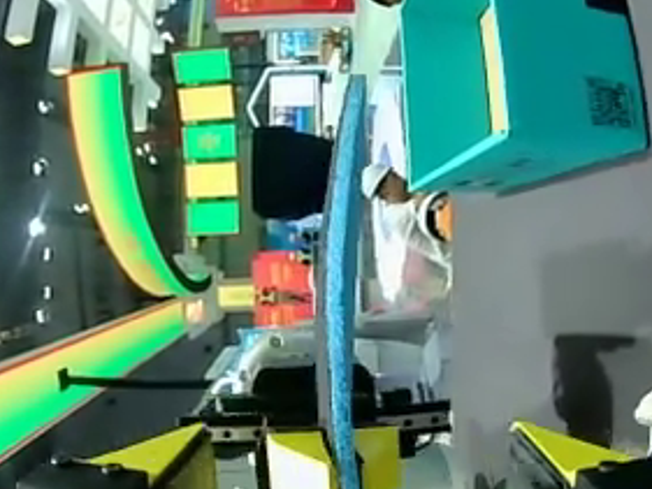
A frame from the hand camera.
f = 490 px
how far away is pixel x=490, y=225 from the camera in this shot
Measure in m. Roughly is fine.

0.8

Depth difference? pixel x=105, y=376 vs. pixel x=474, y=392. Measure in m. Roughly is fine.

6.4

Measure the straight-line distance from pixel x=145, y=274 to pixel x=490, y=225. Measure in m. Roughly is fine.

7.9

